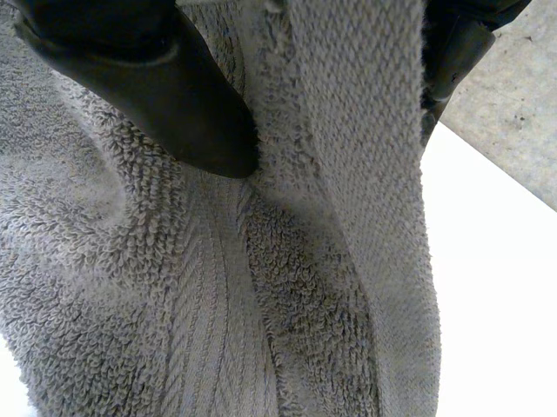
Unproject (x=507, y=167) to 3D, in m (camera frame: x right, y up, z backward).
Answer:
(0.388, 0.064, -0.567)

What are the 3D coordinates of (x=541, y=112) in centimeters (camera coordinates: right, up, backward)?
(40.9, 14.3, -52.1)

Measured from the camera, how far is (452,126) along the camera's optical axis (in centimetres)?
60.8

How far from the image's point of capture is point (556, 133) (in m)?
0.516

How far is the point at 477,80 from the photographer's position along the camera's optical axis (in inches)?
22.30

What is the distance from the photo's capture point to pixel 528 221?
1.575ft

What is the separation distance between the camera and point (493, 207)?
0.473m

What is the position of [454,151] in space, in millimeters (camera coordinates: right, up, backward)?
(281, 85, -535)

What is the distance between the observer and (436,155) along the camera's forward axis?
0.508m

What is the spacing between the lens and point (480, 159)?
1.814 ft

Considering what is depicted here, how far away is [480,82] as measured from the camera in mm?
563

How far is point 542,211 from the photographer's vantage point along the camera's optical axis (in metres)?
0.514

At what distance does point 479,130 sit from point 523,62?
11.5 cm
